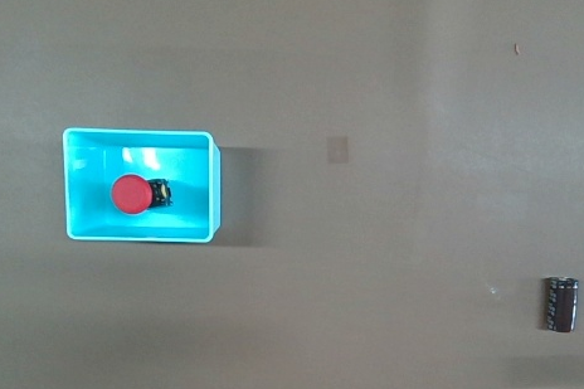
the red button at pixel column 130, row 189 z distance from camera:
46 centimetres
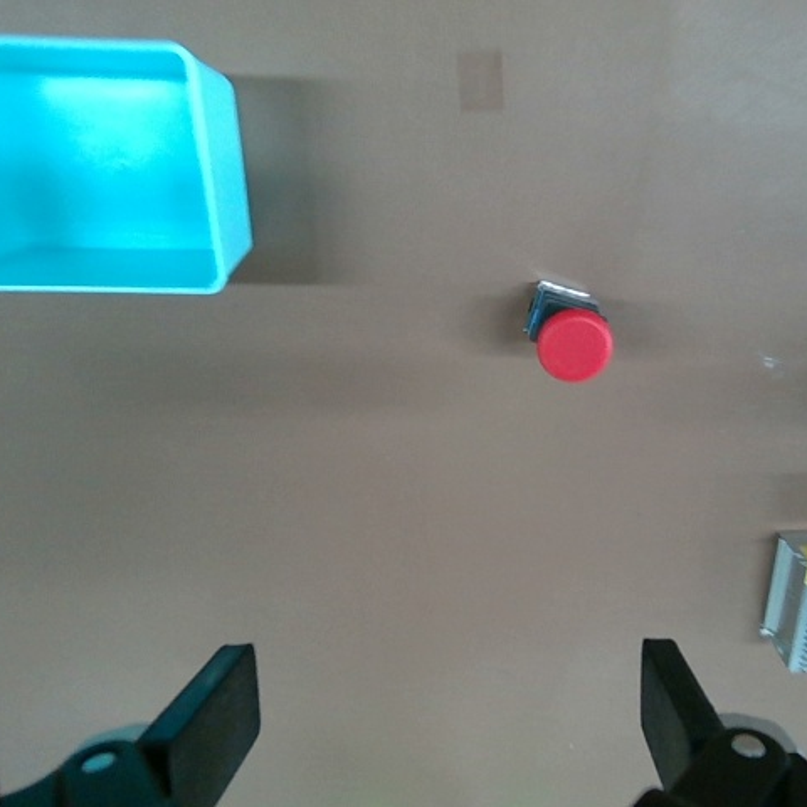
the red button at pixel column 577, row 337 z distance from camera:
33 centimetres
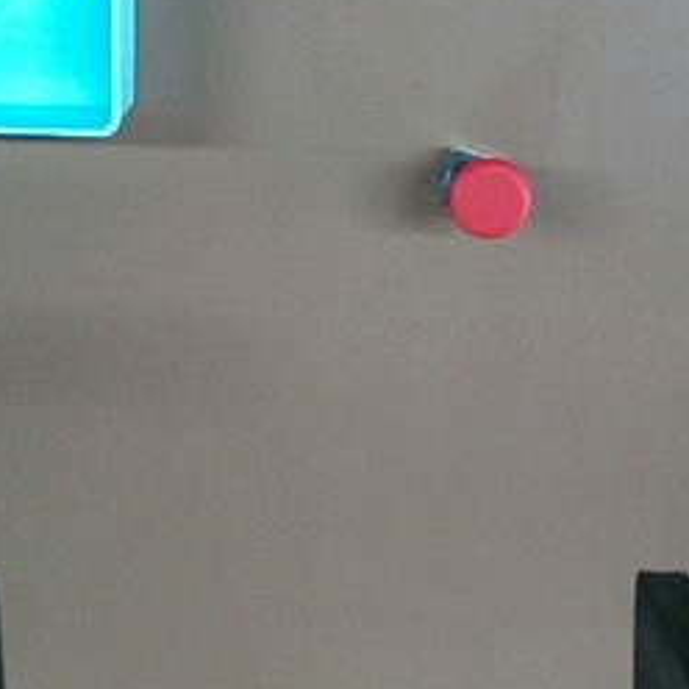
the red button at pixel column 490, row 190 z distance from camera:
51 centimetres
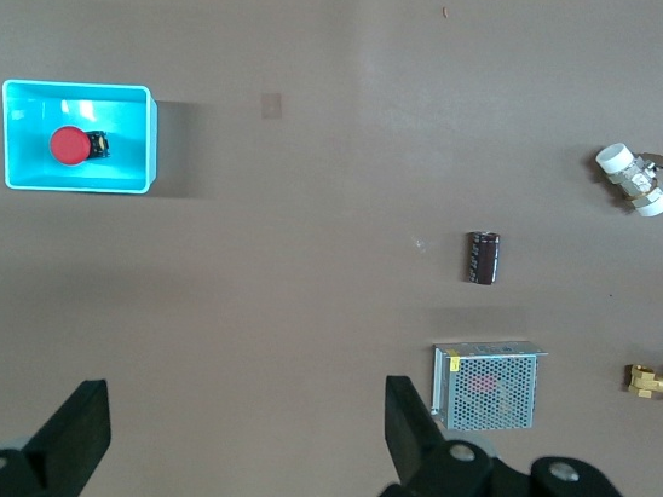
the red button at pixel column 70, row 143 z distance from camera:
46 centimetres
